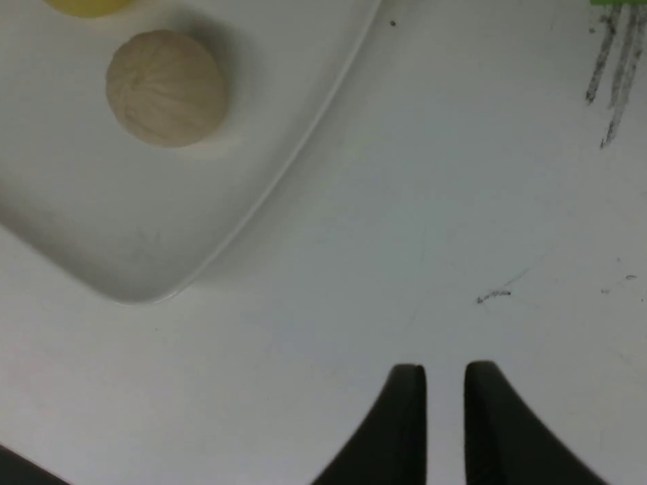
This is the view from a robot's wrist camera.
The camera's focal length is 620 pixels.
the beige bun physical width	5.1 centimeters
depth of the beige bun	27.2 centimeters
